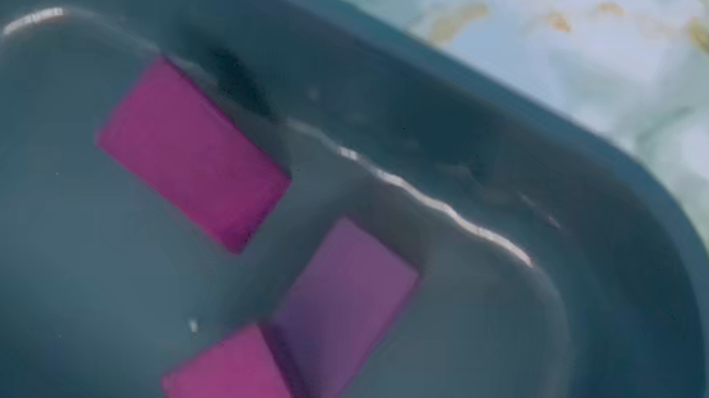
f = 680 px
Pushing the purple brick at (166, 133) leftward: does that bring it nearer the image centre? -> no
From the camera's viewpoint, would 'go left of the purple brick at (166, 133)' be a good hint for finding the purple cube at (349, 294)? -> no
